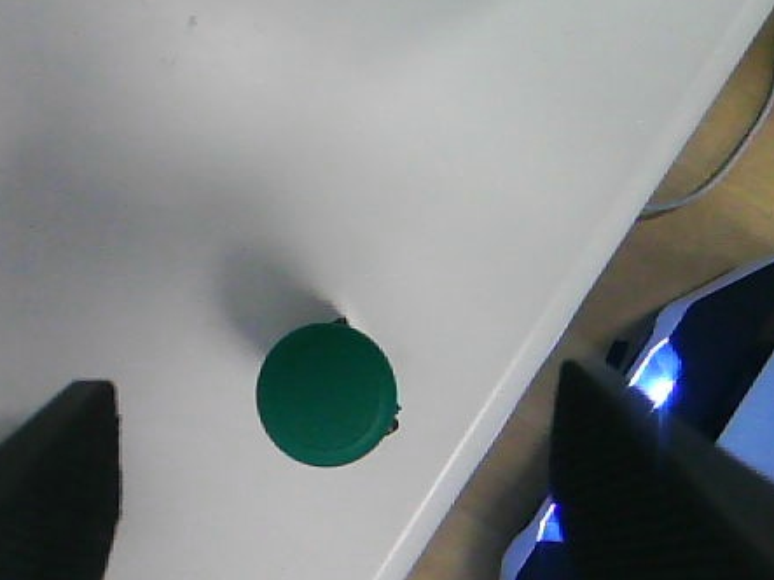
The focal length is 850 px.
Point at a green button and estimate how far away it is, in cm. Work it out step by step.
Pixel: (325, 378)
Endpoints: (276, 345), (376, 445)
Size in the image = √((376 − 276)² + (445 − 345)²) = 141 px
True size ≈ 3.8 cm
Depth = focal length × true size ÷ size in the image = 850 × 3.8 ÷ 141 = 22.9 cm
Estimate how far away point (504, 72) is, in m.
0.32
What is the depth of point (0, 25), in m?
0.34
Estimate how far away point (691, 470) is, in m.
0.08
